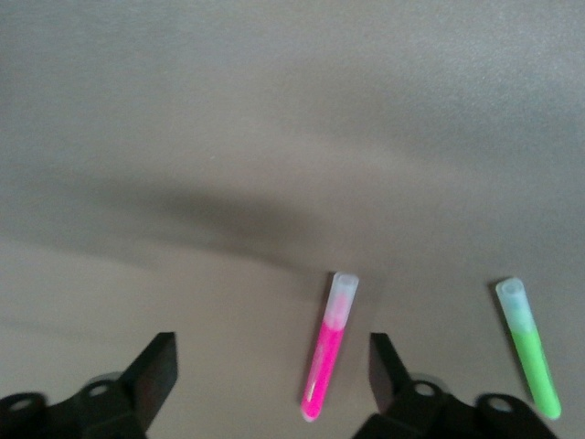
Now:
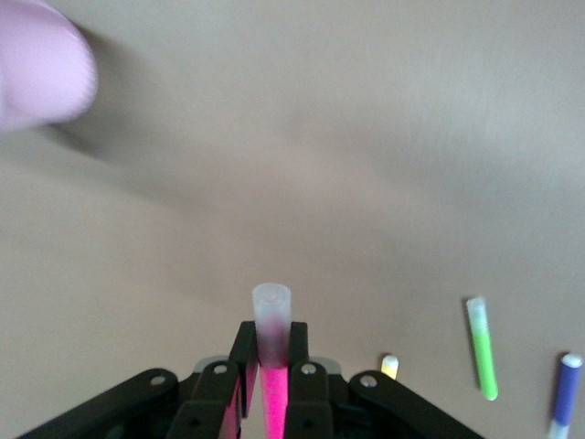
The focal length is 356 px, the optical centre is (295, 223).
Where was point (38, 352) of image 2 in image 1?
out of view
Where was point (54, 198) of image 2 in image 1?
out of view
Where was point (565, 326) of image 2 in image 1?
out of view
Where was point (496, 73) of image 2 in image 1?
out of view
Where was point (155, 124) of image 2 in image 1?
out of view
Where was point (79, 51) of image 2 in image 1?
out of view
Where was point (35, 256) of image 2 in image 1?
out of view
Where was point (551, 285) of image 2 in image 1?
out of view
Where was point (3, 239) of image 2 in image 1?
out of view
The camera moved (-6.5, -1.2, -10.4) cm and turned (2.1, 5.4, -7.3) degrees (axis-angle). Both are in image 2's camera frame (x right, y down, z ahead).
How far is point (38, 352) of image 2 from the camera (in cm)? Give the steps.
In image 1: out of view, so can't triangulate
Depth ≈ 37.3 cm
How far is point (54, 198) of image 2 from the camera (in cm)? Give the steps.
In image 1: out of view, so can't triangulate
Depth ≈ 29.8 cm
